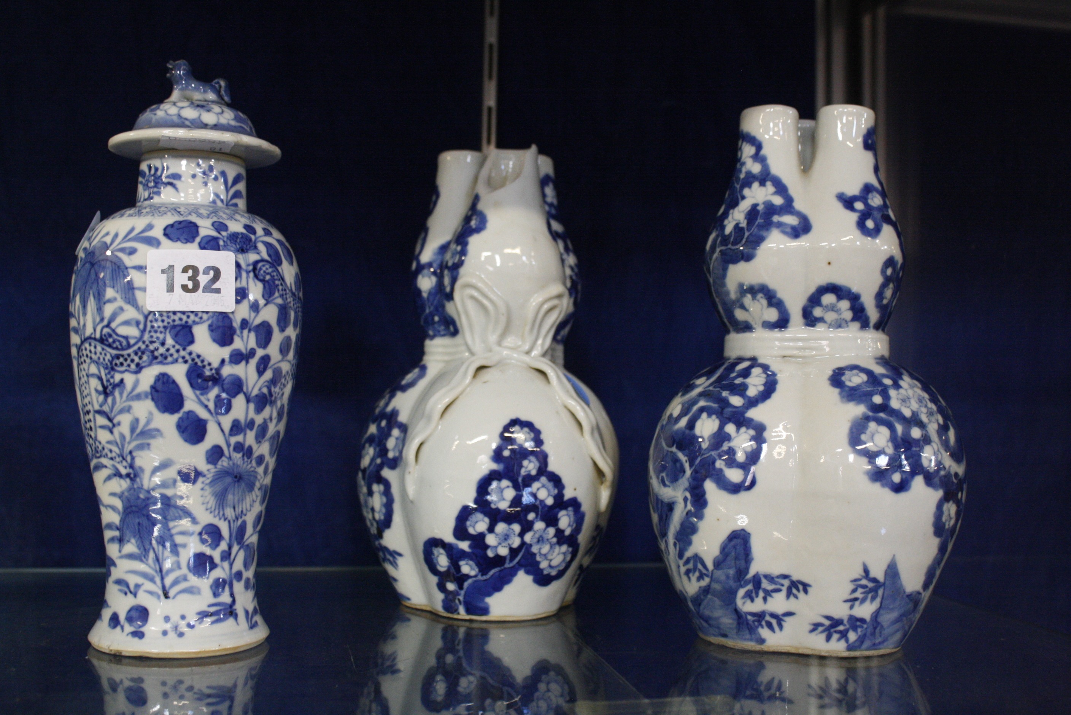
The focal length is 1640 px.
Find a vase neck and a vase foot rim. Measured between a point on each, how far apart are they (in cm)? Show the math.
Vase neck: pixel (809, 343), depth: about 74.9 cm
Vase foot rim: pixel (798, 650), depth: about 72.9 cm
Gap in the image plane: about 13.7 cm
Depth gap = 74.9 - 72.9 = 2.0 cm
Straight-line distance = sqrt(gap in the image plane^2 + depth gap^2) = sqrt(13.7^2 + 2.0^2) = 13.8 cm
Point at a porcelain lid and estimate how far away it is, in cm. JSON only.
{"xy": [194, 122], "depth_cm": 75.0}
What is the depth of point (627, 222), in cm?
96.9
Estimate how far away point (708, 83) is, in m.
0.974
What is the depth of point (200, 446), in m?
0.732
